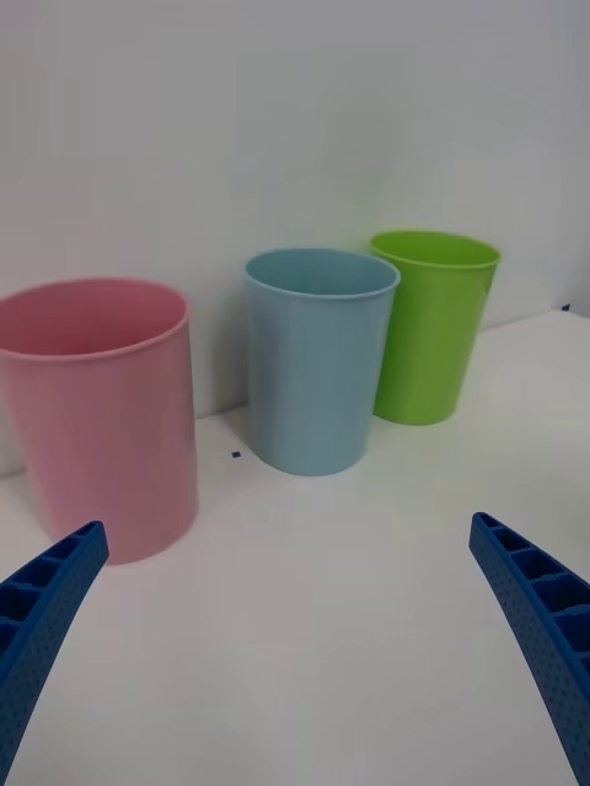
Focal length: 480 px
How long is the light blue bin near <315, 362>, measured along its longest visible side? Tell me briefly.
I'd guess 26.8 cm.
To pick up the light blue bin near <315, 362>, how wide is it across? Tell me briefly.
14.7 cm, roughly.
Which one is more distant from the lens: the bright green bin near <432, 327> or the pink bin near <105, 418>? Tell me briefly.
Farther: the bright green bin
